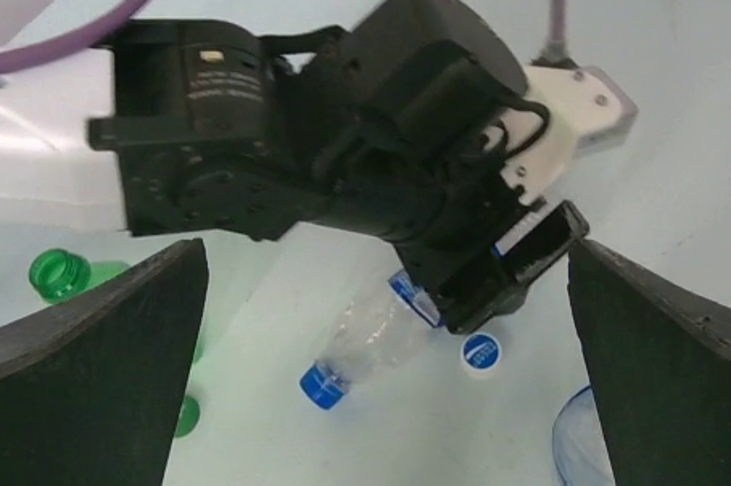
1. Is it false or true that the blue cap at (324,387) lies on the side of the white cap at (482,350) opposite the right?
True.
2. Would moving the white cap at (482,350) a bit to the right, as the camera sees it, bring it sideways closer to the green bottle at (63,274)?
No.
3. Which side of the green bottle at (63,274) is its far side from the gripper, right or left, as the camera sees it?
Left.
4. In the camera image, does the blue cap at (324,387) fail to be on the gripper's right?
Yes.
